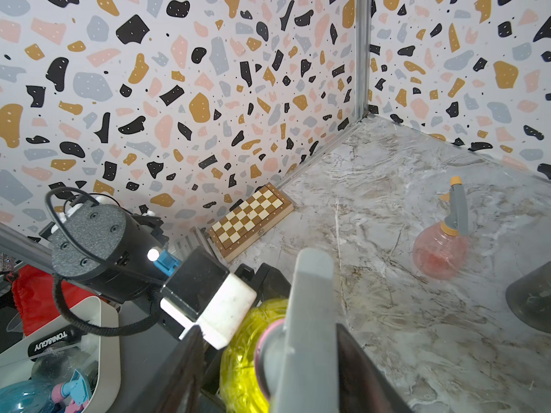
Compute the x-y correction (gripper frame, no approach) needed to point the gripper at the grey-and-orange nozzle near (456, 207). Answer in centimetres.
29.9 right, 7.9 down

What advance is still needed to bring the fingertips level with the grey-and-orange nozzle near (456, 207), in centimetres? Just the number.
26.8

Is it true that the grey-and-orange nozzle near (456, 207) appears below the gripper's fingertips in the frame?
no

